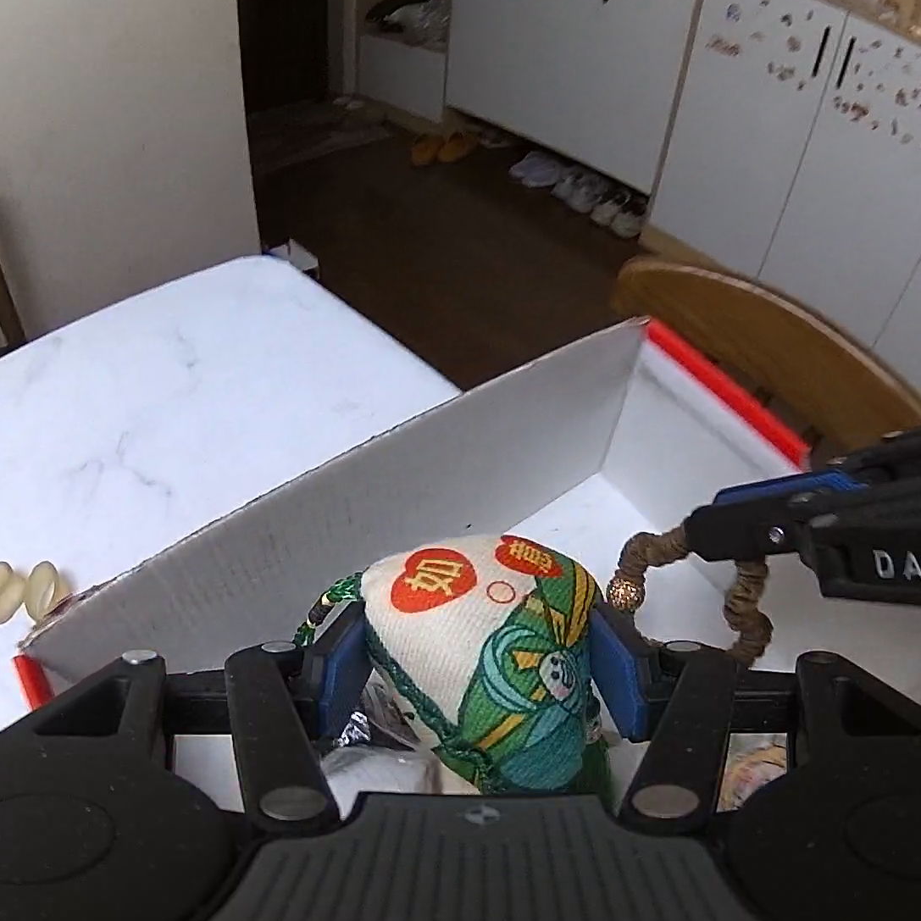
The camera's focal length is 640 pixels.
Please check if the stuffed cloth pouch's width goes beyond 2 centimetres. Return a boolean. true
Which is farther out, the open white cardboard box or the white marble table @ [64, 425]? the white marble table
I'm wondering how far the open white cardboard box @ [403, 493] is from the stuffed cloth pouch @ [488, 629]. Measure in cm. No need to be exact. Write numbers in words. twelve centimetres
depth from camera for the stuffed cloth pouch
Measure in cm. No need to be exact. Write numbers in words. thirteen centimetres
